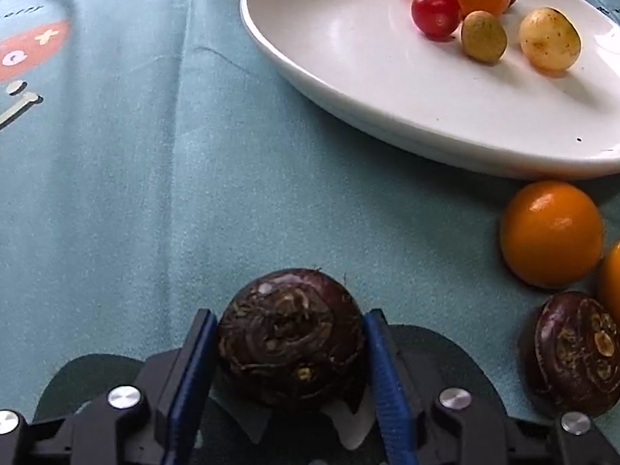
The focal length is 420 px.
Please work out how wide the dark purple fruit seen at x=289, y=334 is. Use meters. 0.039 m.
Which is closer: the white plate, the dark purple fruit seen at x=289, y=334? The dark purple fruit.
